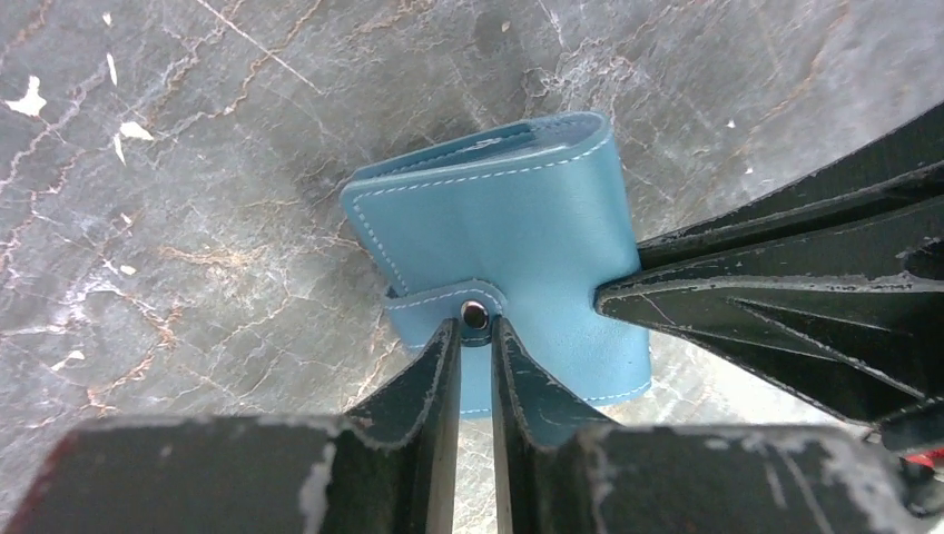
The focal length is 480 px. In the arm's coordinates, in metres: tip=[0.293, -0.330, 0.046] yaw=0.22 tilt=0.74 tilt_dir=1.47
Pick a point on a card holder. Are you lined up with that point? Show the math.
Card holder: pixel (501, 234)
Where the gripper would land if it went straight down: (447, 300)
Gap right in the picture ≈ 0.004 m
Gap up in the picture ≈ 0.031 m
Picture right, in the arm's axes = (cos(yaw), sin(yaw)) = (cos(0.22), sin(0.22)) = (0.976, 0.218)
Picture up, in the arm's axes = (-sin(yaw), cos(yaw)) = (-0.218, 0.976)
Move = gap right · picture right + gap up · picture up = 0.004 · (0.976, 0.218) + 0.031 · (-0.218, 0.976) = (-0.003, 0.031) m
New position = tip + move = (0.293, -0.330) + (-0.003, 0.031) = (0.290, -0.299) m
Length of the move = √((-0.003)² + 0.031²) = 0.031 m
Lined up (within 0.02 m)? 0.031 ≥ 0.02, so no
